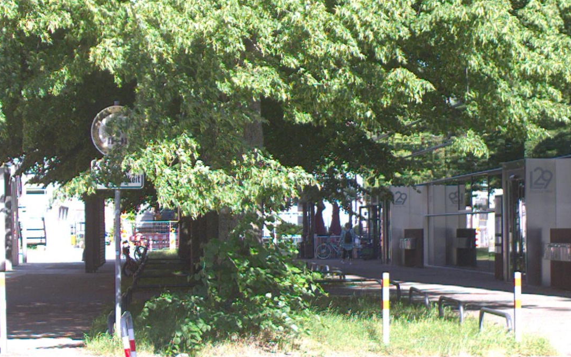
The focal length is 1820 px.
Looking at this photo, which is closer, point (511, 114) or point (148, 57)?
point (148, 57)

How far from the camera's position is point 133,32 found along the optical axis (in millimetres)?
19478

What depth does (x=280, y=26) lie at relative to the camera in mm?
17888

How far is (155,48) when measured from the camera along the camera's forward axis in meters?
17.9

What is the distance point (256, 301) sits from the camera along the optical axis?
2130 cm

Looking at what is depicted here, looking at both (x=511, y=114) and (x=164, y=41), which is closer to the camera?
(x=164, y=41)

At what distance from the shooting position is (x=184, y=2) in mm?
17820

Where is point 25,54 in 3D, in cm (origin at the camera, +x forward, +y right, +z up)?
(2174, -311, 147)

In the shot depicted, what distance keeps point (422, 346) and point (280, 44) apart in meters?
4.71

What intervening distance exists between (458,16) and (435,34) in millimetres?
424

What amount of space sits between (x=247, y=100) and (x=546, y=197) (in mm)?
18278

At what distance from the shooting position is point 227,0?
58.5 ft

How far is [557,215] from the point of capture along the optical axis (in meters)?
38.6

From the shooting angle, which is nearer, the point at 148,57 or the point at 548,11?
the point at 148,57

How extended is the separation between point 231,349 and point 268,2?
4607 mm

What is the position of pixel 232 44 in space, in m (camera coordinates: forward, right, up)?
(17.49, -0.51, 1.27)

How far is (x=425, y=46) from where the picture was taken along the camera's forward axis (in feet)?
69.2

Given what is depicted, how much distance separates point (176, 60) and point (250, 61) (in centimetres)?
81

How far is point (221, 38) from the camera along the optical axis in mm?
17428

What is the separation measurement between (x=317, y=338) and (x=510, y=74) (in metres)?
5.74

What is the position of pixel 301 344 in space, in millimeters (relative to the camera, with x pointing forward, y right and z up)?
(20867, 192, -1887)
